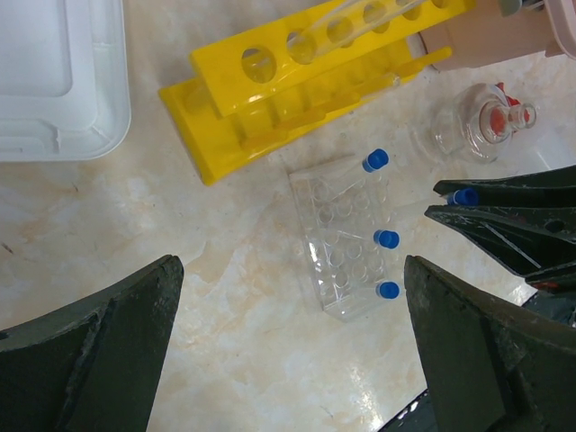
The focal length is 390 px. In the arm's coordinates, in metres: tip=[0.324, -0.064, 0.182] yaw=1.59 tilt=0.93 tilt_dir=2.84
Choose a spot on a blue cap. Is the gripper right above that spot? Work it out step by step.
Blue cap: at (376, 161)
Going straight down, the gripper lands at: (205, 238)
Offset right in the image ≈ 0.105 m
Offset up in the image ≈ 0.057 m
Image right, in the arm's axes = (cos(yaw), sin(yaw)) = (cos(1.59), sin(1.59)) = (-0.019, 1.000)
Image up, in the arm's axes = (-sin(yaw), cos(yaw)) = (-1.000, -0.019)
Move = offset right · image right + offset up · image up = 0.105 · (-0.019, 1.000) + 0.057 · (-1.000, -0.019) = (-0.059, 0.104) m
Target = tip + move = (0.324, -0.064) + (-0.059, 0.104) = (0.265, 0.040) m
Length of the move = √((-0.059)² + 0.104²) = 0.120 m
Lined up (within 0.02 m)? 0.120 ≥ 0.02, so no
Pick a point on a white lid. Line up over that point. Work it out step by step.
White lid: at (31, 105)
Going straight down, the gripper lands at: (205, 238)
Offset right in the image ≈ -0.114 m
Offset up in the image ≈ 0.087 m
Image right, in the arm's axes = (cos(yaw), sin(yaw)) = (cos(1.59), sin(1.59)) = (-0.019, 1.000)
Image up, in the arm's axes = (-sin(yaw), cos(yaw)) = (-1.000, -0.019)
Move = offset right · image right + offset up · image up = -0.114 · (-0.019, 1.000) + 0.087 · (-1.000, -0.019) = (-0.085, -0.116) m
Target = tip + move = (0.324, -0.064) + (-0.085, -0.116) = (0.239, -0.180) m
Length of the move = √((-0.085)² + (-0.116)²) = 0.144 m
Lined up before the move (within 0.02 m)? 0.144 ≥ 0.02, so no
